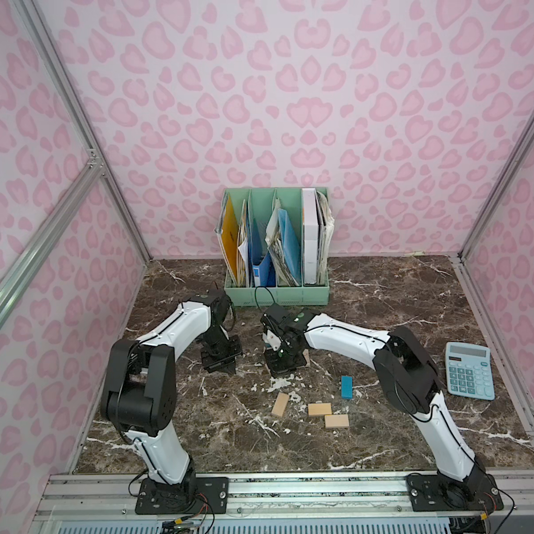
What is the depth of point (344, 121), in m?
0.915
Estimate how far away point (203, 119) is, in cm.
90.6
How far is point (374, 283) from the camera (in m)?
1.159
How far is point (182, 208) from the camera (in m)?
1.116
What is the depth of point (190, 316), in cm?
62.9
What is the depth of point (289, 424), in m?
0.853
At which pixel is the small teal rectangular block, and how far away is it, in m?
(347, 382), 0.915 m
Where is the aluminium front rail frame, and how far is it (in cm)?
(80, 501), 74.8 cm
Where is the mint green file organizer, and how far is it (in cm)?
(277, 240), 95.9 cm
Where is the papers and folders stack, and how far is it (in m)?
(266, 244), 0.960 m
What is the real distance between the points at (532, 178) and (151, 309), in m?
1.211
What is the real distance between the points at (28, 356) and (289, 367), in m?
0.585
